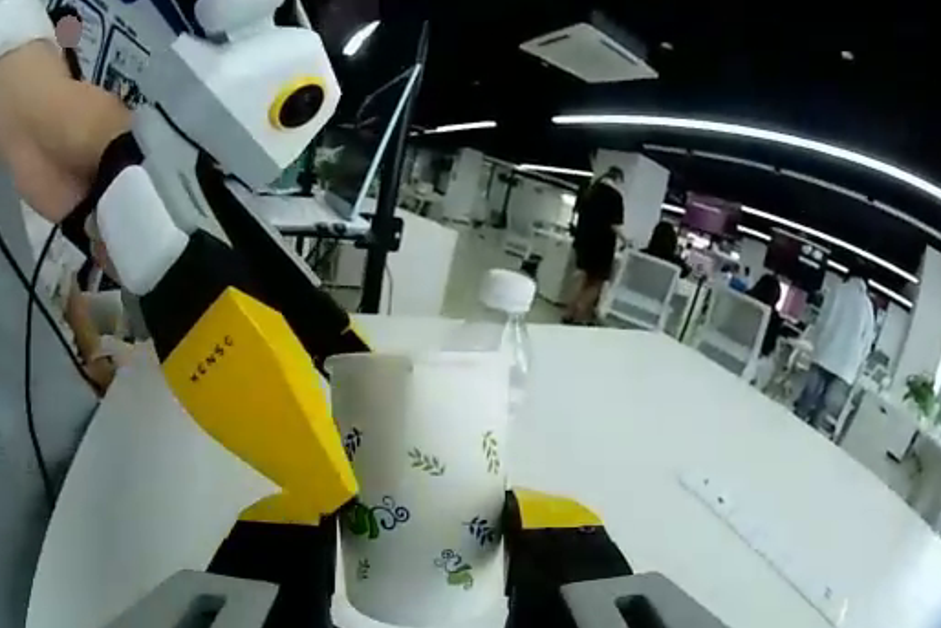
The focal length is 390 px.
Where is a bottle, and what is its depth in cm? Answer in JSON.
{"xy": [495, 328], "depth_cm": 23.7}
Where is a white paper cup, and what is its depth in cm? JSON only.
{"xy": [421, 420], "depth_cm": 9.3}
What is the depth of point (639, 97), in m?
3.31
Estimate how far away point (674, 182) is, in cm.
434.0
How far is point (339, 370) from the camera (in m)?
0.10
